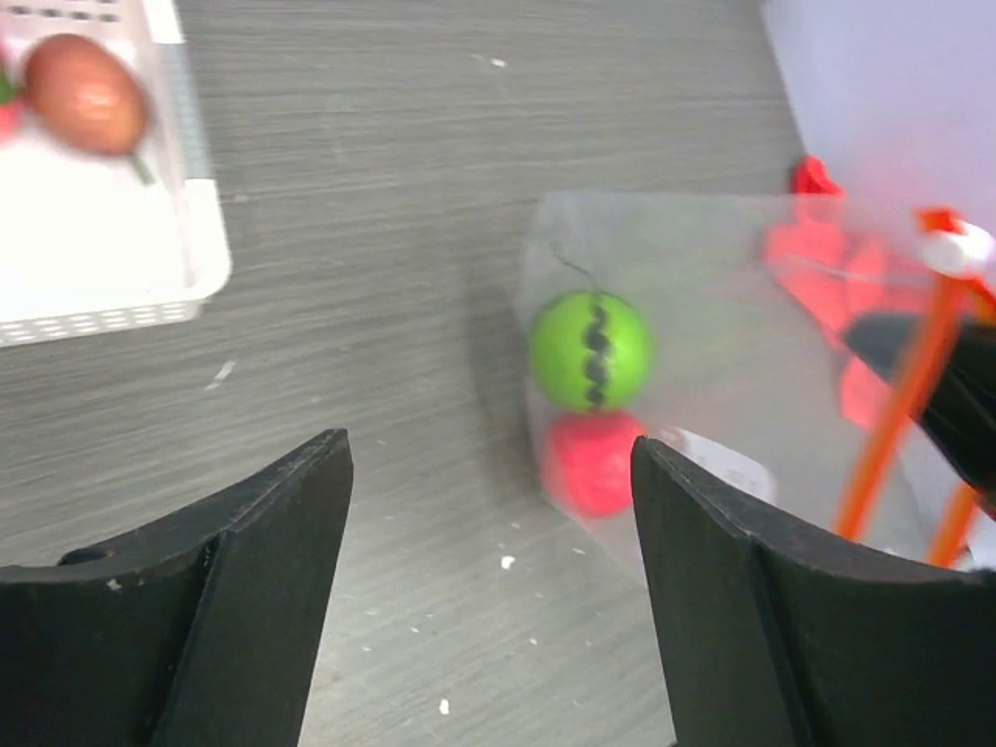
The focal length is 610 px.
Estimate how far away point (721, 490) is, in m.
0.105
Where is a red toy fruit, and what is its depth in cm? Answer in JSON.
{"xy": [589, 447], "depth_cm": 40.7}
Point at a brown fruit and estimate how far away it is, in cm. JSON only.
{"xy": [87, 100], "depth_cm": 33.7}
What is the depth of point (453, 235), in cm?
48.6
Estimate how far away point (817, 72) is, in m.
0.737
